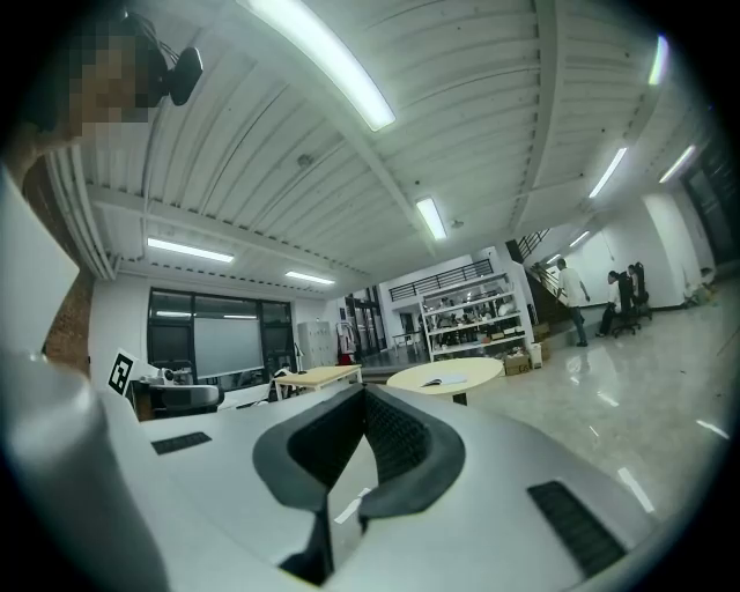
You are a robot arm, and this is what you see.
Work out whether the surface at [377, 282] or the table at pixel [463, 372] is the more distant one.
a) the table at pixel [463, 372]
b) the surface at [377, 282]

b

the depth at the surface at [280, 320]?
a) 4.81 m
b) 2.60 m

a

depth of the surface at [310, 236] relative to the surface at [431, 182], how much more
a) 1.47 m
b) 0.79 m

b

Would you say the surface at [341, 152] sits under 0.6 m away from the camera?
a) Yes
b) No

b

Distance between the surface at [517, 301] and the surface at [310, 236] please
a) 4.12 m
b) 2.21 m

a

